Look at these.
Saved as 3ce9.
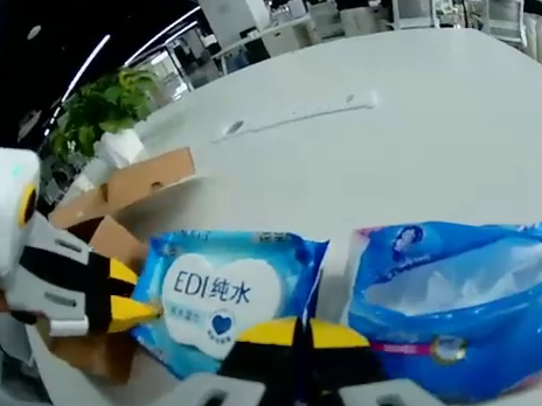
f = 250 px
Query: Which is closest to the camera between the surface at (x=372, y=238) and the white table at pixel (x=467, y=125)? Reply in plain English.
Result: Looks like the surface at (x=372, y=238).
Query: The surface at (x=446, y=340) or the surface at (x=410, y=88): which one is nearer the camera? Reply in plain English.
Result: The surface at (x=446, y=340), I think.
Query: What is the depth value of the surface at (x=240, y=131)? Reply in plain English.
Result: 16.5in or so.
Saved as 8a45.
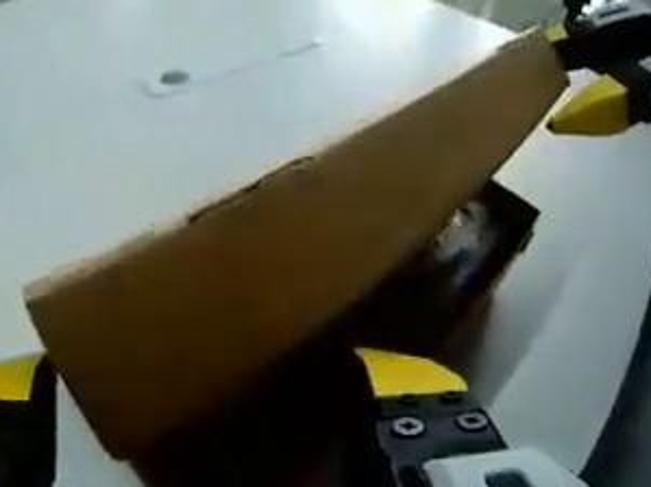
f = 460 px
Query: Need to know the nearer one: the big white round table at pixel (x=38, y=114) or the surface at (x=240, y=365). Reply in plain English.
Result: It's the surface at (x=240, y=365).
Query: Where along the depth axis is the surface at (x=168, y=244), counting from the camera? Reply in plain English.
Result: About 3.7in from the camera.
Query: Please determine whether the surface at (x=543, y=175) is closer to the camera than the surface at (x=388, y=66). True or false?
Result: true
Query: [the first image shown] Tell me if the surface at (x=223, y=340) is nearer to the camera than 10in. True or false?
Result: true
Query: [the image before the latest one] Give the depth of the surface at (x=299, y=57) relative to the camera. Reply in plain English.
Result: It's roughly 26.9in from the lens.
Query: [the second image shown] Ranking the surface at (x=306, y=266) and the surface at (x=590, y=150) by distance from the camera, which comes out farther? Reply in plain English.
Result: It would be the surface at (x=590, y=150).
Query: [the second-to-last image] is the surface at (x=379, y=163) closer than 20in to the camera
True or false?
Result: true
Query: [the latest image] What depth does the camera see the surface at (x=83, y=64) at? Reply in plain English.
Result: 21.4in or so.
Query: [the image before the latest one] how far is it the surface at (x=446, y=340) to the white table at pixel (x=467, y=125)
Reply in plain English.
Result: That's roughly 9.8in.
